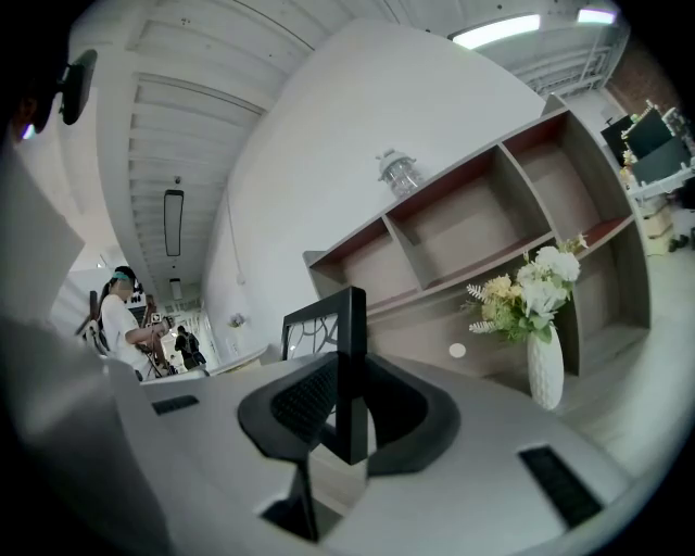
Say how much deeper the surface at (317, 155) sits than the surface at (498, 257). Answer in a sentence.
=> Depth difference is 39.7 cm.
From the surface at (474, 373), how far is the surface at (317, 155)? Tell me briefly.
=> approx 105.1 cm
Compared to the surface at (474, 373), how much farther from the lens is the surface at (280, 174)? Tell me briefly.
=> 45.0 cm, approximately.
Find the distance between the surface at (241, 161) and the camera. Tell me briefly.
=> 123.5 cm.
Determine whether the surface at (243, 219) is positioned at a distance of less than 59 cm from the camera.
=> no
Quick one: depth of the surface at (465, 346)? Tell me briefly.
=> Approximately 40.7 cm.
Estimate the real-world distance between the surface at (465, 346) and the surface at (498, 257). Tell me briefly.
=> About 29.3 cm.
